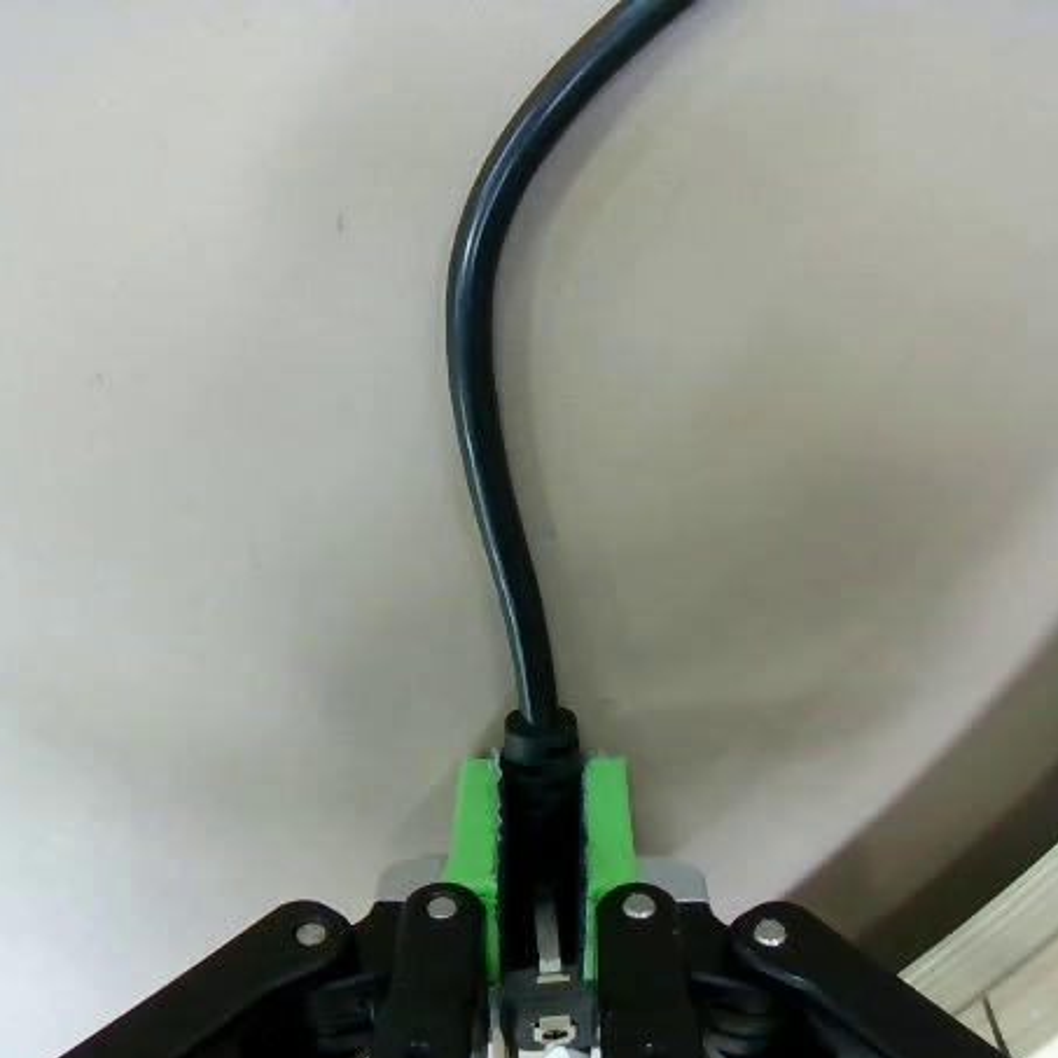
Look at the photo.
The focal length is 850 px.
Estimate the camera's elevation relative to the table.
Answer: approx. 12 cm
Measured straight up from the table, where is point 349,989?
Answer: approx. 6 cm
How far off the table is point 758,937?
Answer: approx. 6 cm
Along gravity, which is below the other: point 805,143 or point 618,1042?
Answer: point 805,143
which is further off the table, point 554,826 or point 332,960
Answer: point 332,960
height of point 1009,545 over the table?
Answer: approx. 0 cm
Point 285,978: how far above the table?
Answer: approx. 6 cm
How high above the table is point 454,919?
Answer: approx. 5 cm
